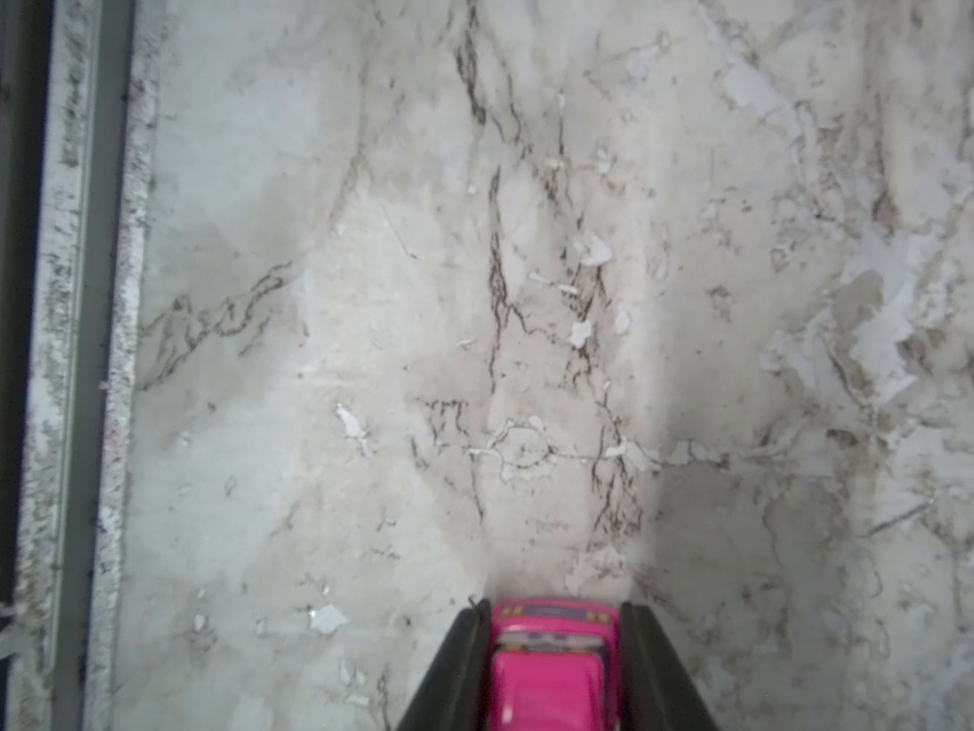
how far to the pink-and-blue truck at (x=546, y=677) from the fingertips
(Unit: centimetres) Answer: about 2.2 cm
